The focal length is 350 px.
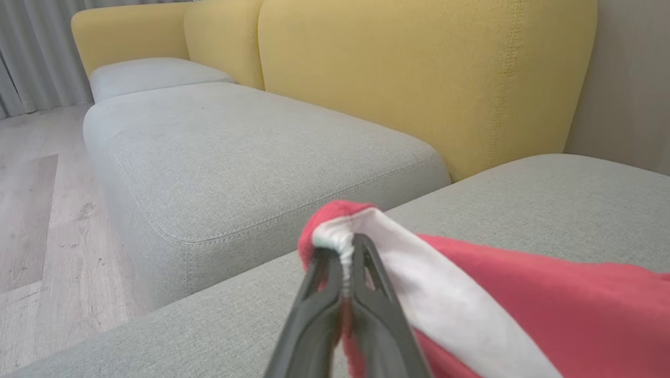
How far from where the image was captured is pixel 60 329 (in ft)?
2.535

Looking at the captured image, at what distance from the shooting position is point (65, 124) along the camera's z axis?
2.392 metres

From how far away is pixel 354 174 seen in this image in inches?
23.40

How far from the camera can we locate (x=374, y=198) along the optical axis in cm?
58.1

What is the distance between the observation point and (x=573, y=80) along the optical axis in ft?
2.389

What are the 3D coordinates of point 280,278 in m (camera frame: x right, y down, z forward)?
(-0.049, 0.082, 0.319)

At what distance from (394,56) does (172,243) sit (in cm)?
63.3

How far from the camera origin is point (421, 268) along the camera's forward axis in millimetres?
104

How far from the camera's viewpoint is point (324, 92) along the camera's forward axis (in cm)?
112.8

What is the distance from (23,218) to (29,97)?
2.154 m

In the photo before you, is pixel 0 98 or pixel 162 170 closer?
pixel 162 170

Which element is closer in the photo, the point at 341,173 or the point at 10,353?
the point at 341,173

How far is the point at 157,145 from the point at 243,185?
0.959 ft

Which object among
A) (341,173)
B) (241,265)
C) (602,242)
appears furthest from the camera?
(341,173)

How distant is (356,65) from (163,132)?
19.97 inches

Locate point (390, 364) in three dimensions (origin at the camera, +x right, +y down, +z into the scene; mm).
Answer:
(10, 33, 63)

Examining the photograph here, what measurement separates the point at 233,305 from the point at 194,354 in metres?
0.053

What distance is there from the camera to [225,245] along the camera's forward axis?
46.2cm

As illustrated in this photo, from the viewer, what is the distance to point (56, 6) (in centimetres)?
271.0

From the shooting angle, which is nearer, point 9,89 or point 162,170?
point 162,170

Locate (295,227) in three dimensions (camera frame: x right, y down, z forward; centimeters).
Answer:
(-5.6, 5.7, 51.3)

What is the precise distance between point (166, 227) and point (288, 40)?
956 millimetres

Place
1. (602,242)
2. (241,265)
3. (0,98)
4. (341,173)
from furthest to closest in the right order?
(0,98) > (341,173) > (241,265) > (602,242)
